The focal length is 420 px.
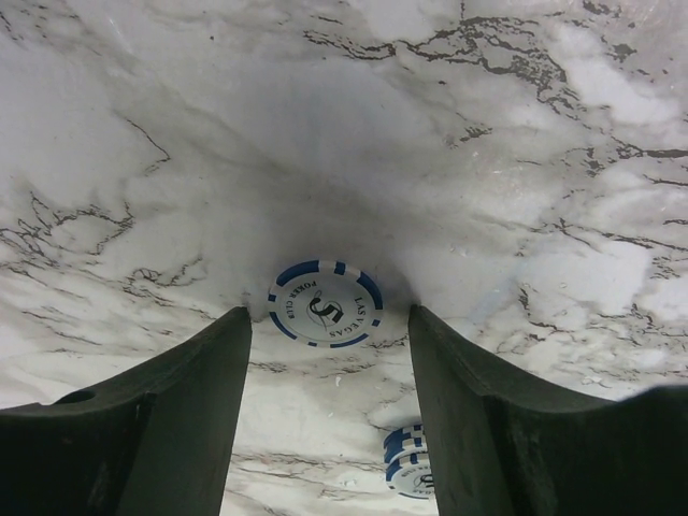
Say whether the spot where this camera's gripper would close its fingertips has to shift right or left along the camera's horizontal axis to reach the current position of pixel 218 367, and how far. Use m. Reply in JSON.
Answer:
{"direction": "left", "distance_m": 0.027}

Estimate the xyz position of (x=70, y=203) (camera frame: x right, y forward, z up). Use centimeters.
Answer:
(-8.5, 12.8, 1.7)

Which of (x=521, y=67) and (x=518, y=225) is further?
(x=518, y=225)

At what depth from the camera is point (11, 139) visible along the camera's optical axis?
116 millimetres

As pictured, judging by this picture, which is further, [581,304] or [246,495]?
[246,495]

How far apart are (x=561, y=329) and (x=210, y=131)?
0.443ft

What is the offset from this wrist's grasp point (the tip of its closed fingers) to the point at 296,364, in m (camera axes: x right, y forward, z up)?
(-0.015, 0.022, -0.023)

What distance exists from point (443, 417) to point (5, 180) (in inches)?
5.51

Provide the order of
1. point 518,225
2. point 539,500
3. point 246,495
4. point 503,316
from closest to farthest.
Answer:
point 539,500 → point 518,225 → point 503,316 → point 246,495

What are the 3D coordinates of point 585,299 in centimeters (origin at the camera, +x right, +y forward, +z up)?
(8.1, 14.3, -1.3)

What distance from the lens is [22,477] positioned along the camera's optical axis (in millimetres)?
48

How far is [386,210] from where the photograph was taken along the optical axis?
0.125m

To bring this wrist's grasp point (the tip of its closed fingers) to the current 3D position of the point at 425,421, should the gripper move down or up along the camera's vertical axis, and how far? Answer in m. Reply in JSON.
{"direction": "down", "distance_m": 0.025}

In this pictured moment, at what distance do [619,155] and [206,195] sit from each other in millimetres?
115

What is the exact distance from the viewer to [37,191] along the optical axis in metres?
0.126

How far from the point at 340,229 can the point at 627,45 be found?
0.084m

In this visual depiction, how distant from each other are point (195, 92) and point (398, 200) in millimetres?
61

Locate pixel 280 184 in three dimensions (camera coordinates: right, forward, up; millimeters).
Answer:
(-19, 121, 22)

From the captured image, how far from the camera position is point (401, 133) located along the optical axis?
0.362ft

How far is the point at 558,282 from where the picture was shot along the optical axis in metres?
0.139

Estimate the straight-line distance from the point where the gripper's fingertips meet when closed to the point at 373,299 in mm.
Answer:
17

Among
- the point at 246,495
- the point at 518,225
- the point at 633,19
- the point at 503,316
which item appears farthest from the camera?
the point at 246,495

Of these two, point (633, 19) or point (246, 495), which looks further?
point (246, 495)

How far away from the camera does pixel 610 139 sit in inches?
4.27

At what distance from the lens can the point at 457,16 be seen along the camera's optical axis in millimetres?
93

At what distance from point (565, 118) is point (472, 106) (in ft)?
0.079

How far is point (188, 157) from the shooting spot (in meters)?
0.117
